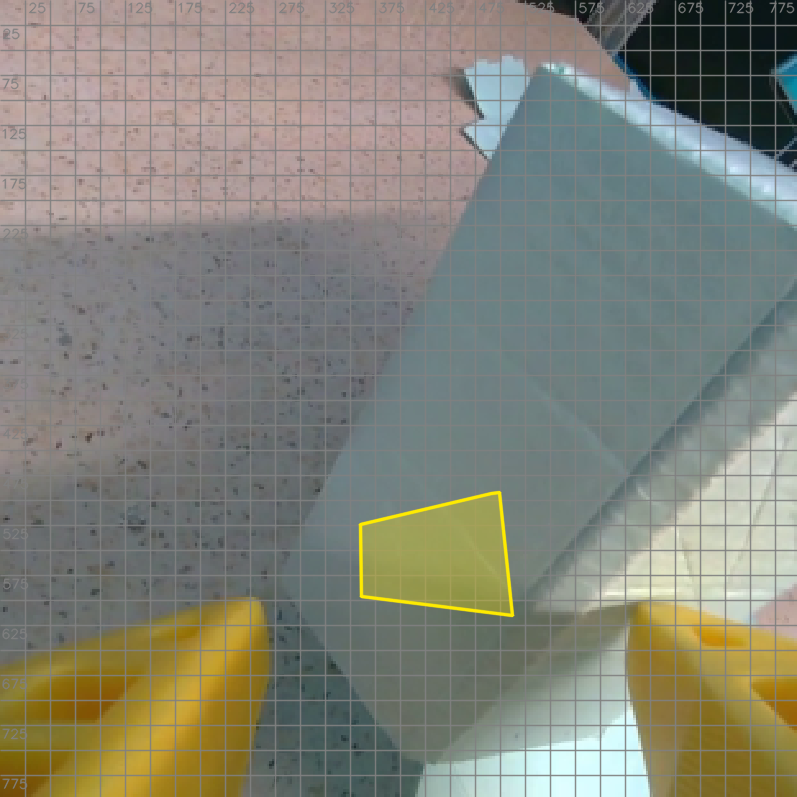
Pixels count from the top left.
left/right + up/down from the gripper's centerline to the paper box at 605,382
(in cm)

right by 1.9 centimeters, then up by 3.8 centimeters

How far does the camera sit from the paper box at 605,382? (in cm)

8.0 centimeters

